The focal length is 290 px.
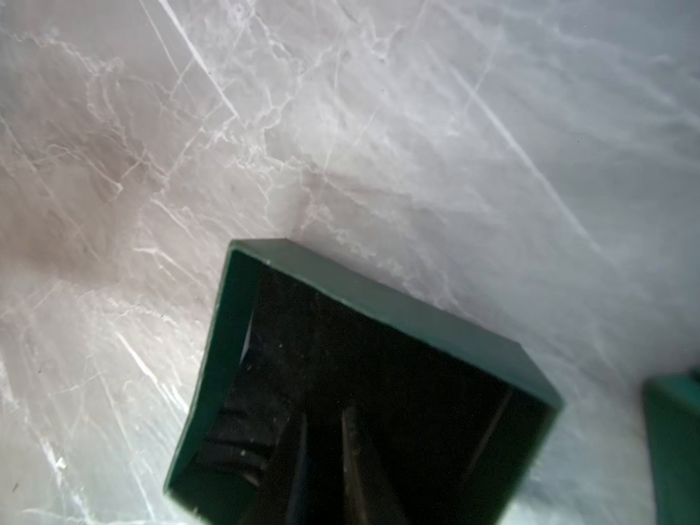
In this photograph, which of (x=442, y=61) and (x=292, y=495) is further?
(x=442, y=61)

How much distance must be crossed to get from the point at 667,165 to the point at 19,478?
33.4cm

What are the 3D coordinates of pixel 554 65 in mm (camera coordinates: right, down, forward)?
(56, -51, 86)

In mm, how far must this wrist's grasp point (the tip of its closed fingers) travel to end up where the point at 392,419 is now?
22

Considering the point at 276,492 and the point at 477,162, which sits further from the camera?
the point at 477,162

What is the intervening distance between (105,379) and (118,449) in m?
0.034

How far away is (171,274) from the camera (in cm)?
12.6

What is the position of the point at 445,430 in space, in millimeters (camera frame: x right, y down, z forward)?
(30, 50, 98)

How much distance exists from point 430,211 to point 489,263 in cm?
2.3

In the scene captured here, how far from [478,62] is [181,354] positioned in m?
0.153

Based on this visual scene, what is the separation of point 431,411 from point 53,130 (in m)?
0.217

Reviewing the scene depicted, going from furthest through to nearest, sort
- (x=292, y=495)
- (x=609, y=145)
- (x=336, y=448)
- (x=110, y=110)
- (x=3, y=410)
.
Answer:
(x=3, y=410) → (x=110, y=110) → (x=336, y=448) → (x=609, y=145) → (x=292, y=495)

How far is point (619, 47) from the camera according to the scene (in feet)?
0.269

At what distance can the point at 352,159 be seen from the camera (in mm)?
102

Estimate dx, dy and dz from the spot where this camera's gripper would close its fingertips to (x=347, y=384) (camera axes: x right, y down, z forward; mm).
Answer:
(6, -9, 8)

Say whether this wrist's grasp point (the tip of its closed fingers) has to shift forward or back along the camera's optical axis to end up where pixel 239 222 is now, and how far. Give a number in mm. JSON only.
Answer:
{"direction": "forward", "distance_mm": 19}

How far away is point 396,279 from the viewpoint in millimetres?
101

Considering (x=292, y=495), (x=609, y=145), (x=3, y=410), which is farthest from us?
(x=3, y=410)

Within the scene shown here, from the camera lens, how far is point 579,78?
84 mm

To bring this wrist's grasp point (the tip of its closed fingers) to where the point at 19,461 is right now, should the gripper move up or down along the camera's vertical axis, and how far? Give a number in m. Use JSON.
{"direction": "down", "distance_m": 0.067}

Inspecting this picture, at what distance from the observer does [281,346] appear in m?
0.109

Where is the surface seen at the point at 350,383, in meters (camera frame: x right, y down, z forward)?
(0.000, 0.039, 0.104)

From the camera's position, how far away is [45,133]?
5.59 inches

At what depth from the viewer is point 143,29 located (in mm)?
121

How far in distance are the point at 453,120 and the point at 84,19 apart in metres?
0.179

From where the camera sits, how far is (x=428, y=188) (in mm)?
96

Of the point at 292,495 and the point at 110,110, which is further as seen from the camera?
the point at 110,110
